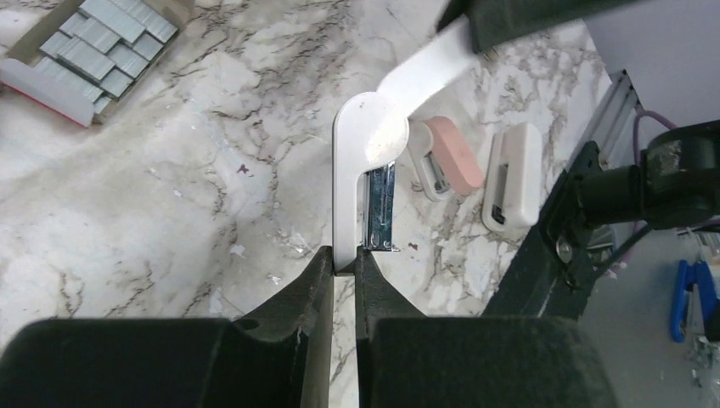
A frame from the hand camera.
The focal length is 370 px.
- What's the length of the vector from the staples near (107, 38) to the white stapler near (352, 169)?
- ~5.6 inches
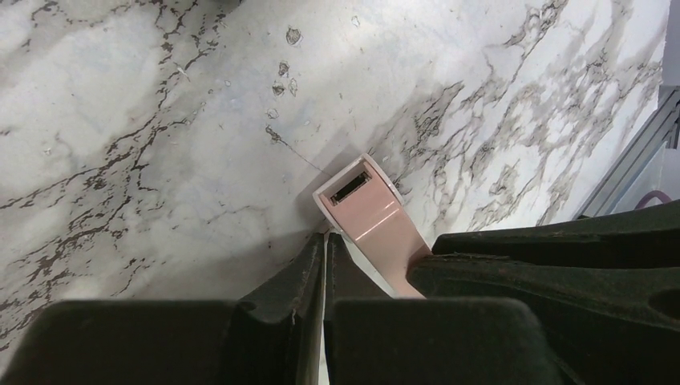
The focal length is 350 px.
- What's the length of the vector from pixel (188, 79) to the pink stapler near (370, 210)?
- ~2.9 inches
